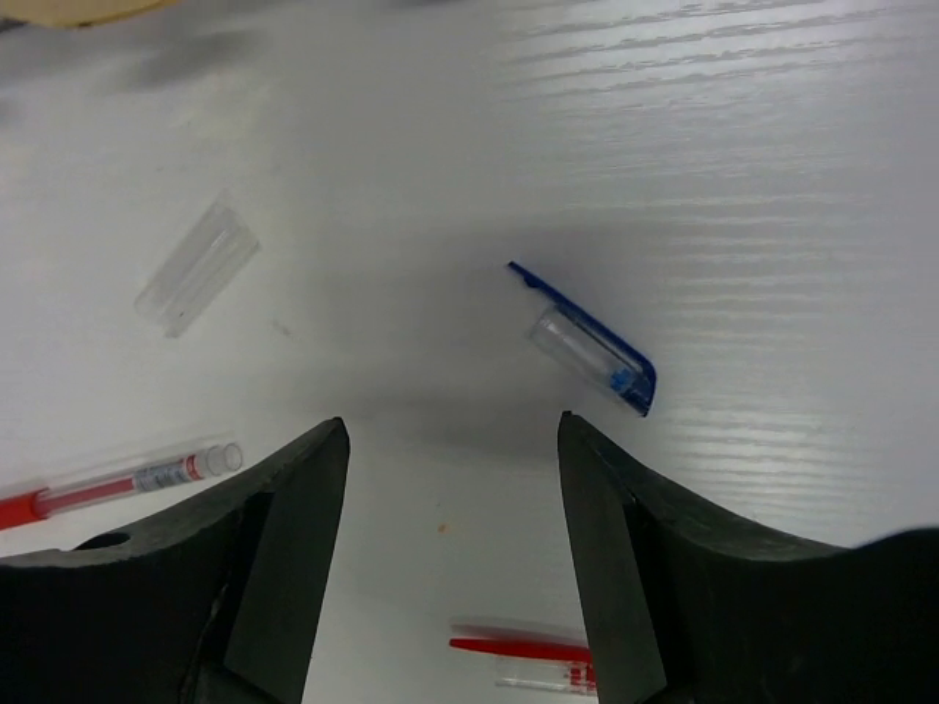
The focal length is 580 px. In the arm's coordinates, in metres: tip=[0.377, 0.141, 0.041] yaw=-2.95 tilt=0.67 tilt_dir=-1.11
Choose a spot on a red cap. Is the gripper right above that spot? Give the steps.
Red cap: at (18, 509)
Where the gripper would land: (465, 410)
Offset right in the image ≈ -0.163 m
Offset up in the image ≈ -0.045 m
Image right, in the arm's axes = (cos(yaw), sin(yaw)) = (cos(-2.95), sin(-2.95)) = (-0.982, -0.190)
Image up, in the arm's axes = (-sin(yaw), cos(yaw)) = (0.190, -0.982)
Move = offset right × image right + offset up × image up = -0.163 × (-0.982, -0.190) + (-0.045) × (0.190, -0.982) = (0.152, 0.075) m
New position = tip + move = (0.377, 0.141) + (0.152, 0.075) = (0.529, 0.216) m
Length of the move = √(0.152² + 0.075²) = 0.169 m
Lined up (within 0.02 m)? 0.169 ≥ 0.02, so no
